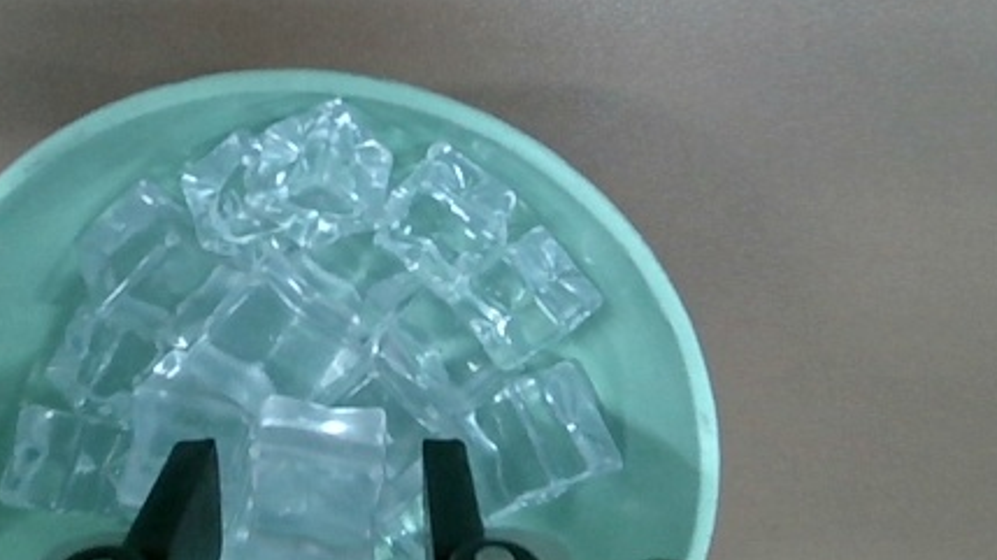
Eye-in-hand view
**Question:** Can you estimate how wide the ice at <63, 465> actually is (metres)?
**Answer:** Approximately 0.021 meters.

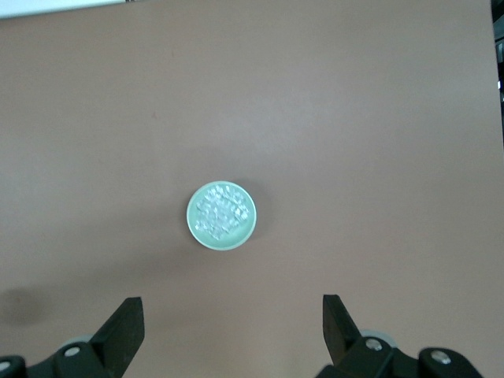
**Question:** Can you estimate how wide the pale green bowl actually is (metres)?
**Answer:** Approximately 0.136 meters.

